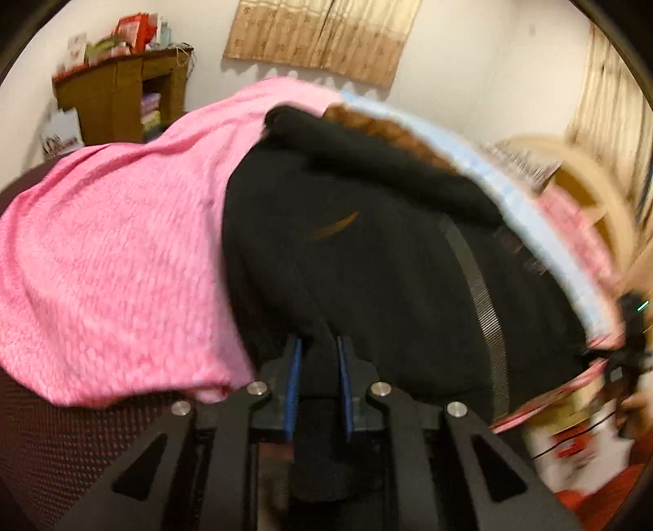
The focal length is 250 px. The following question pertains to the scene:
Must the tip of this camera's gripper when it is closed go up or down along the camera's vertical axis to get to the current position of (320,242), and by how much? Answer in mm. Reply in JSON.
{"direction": "up", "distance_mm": 58}

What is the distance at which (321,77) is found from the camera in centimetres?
151.4

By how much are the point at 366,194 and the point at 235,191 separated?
121 mm

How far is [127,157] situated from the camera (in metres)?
0.15

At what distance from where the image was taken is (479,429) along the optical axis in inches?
2.09

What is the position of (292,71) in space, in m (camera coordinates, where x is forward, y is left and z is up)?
(1.461, 0.212, 1.629)

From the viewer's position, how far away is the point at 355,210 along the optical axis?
201 millimetres

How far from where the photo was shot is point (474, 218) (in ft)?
0.91

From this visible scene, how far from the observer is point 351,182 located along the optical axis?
0.768ft

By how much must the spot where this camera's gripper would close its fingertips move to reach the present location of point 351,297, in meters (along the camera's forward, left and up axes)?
(0.011, -0.018, 0.024)

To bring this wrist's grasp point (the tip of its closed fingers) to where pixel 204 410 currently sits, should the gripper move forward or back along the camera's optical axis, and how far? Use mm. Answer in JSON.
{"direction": "back", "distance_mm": 64}

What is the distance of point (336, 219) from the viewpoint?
0.611 feet

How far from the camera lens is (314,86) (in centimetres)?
83.6

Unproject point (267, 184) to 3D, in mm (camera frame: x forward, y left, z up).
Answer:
(188, 42, 75)

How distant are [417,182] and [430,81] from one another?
6.999ft

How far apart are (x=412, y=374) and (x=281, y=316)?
0.08 m

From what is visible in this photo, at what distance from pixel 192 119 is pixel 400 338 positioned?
0.41 m

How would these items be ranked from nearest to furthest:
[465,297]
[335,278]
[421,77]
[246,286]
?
1. [246,286]
2. [335,278]
3. [465,297]
4. [421,77]

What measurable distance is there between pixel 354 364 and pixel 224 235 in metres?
0.10

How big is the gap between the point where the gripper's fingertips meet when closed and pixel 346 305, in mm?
26

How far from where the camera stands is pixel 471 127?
1.69 m

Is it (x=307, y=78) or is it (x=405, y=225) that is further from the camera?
(x=307, y=78)

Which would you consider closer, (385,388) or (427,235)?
(385,388)

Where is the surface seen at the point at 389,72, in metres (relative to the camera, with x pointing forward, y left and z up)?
(1.429, -0.559, 1.636)

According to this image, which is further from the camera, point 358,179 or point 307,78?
point 307,78

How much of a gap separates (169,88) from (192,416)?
207.3 cm

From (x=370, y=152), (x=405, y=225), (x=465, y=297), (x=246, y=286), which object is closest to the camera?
(x=246, y=286)
